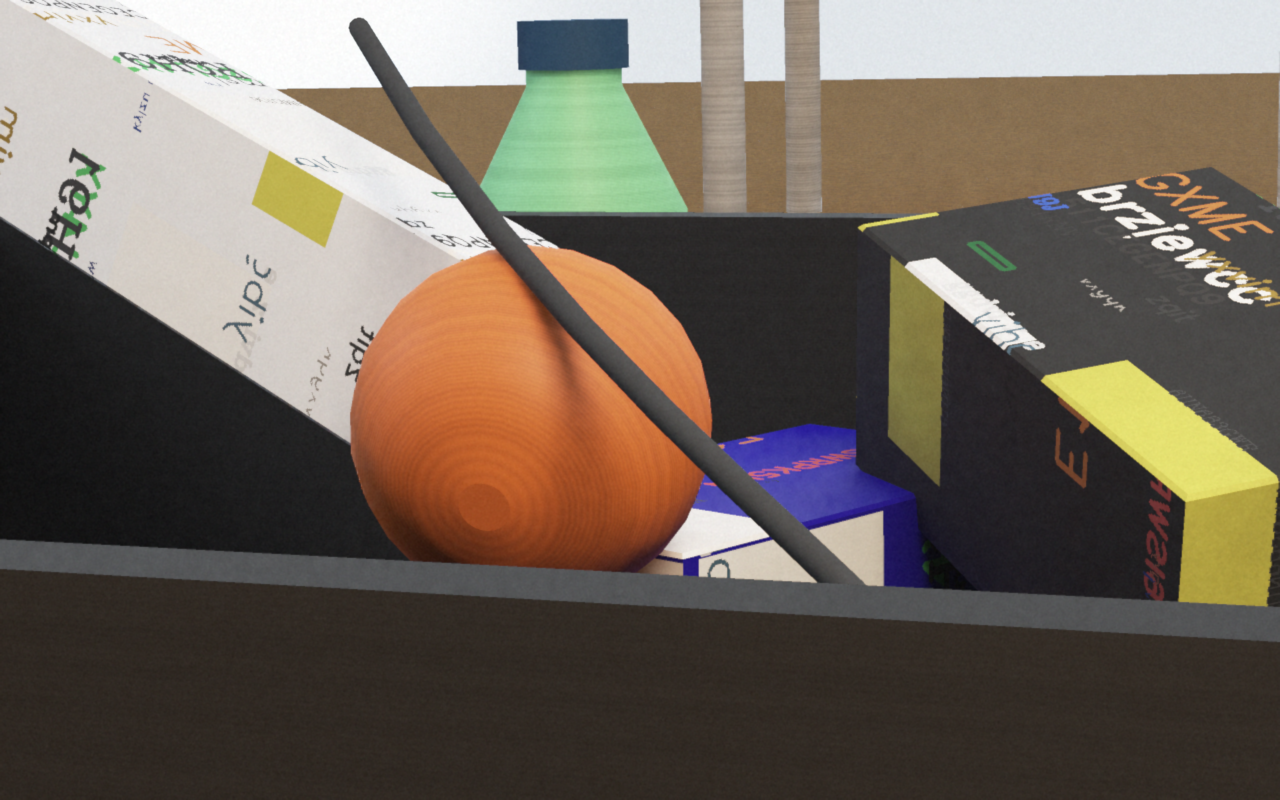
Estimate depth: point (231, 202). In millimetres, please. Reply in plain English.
Its depth is about 505 millimetres.
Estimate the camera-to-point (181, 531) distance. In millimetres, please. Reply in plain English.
Its depth is about 691 millimetres.
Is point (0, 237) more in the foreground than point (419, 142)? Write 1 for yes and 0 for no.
0
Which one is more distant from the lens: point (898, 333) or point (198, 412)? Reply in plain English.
Point (198, 412) is deeper.
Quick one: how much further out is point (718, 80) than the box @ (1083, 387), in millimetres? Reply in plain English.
1197 millimetres behind.
